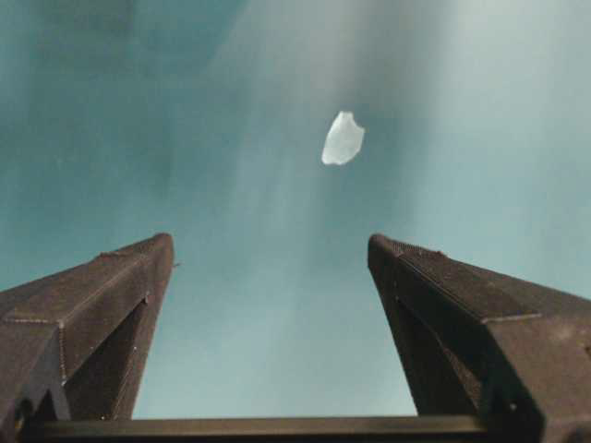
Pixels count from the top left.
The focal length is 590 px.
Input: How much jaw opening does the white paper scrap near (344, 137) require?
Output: That'd be about 1.2 centimetres.
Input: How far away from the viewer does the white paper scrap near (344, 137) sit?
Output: Its depth is about 19.3 centimetres.
